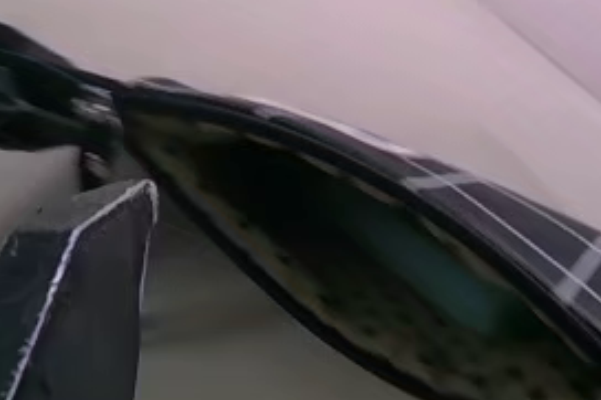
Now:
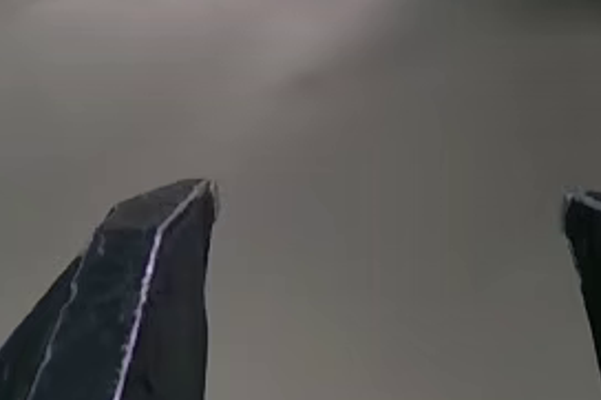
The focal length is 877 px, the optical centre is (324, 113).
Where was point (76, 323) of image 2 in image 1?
on the gripper
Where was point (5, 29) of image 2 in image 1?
out of view
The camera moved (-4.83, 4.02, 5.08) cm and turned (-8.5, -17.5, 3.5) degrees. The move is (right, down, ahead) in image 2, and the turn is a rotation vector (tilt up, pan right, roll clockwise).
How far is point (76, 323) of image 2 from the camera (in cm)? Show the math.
In image 1: it moves with the camera, so can't triangulate
Depth ≈ 6.8 cm
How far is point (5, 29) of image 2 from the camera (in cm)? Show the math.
In image 1: out of view, so can't triangulate
Depth ≈ 28.7 cm
